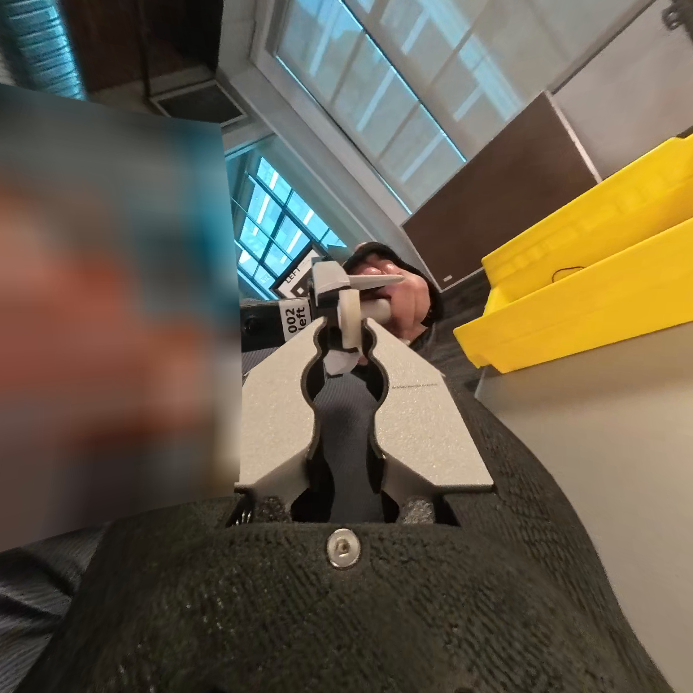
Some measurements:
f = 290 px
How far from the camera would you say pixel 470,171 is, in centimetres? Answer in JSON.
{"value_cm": 247.8}
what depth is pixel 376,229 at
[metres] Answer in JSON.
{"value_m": 3.141}
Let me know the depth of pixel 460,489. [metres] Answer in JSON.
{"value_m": 0.063}
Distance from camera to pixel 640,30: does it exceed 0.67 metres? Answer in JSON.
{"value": true}
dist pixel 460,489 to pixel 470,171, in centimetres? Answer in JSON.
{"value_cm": 303.5}
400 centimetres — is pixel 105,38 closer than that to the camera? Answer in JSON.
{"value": true}
